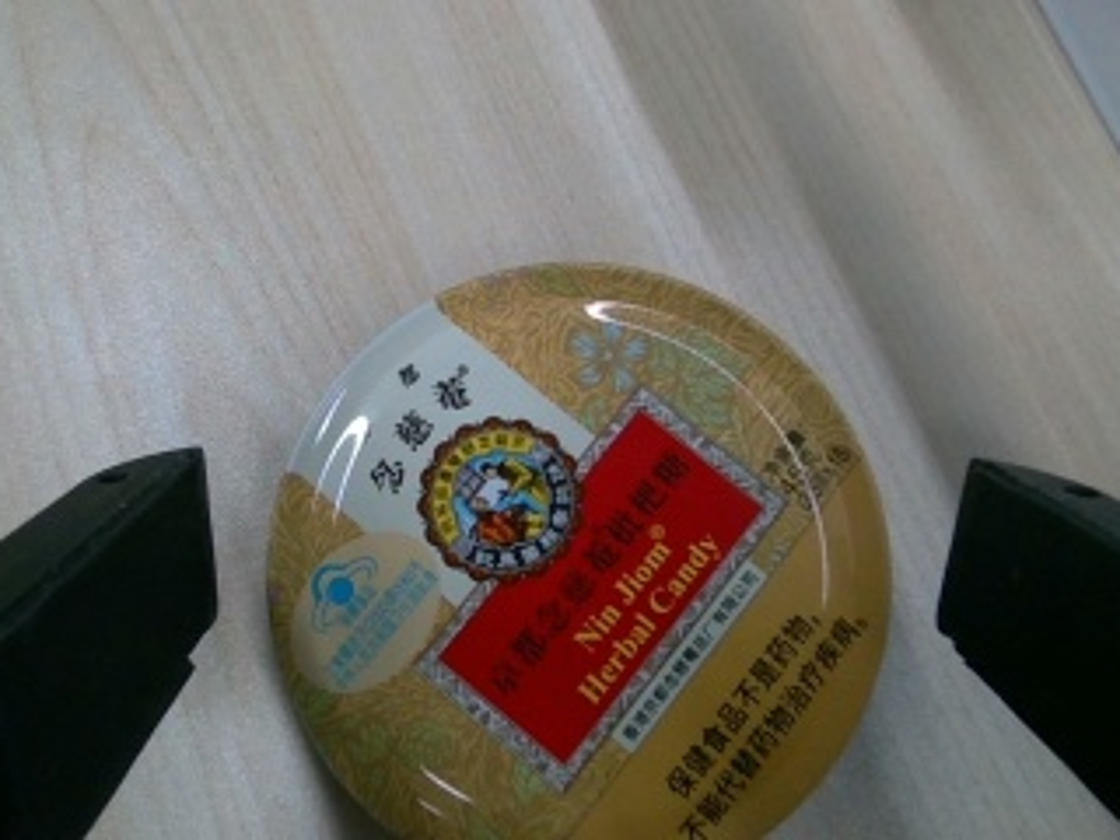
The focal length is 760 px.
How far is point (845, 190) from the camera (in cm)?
11.5
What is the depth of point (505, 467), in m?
0.087
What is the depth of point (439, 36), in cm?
11.8
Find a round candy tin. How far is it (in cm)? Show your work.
Position in the image: (579, 547)
Edges: (271, 552), (887, 552)
Apparent size = 887 − 271 = 616 px
Actual size ≈ 6.9 cm
Depth = focal length × actual size / apparent size = 760 × 6.9 / 616 = 8.5 cm
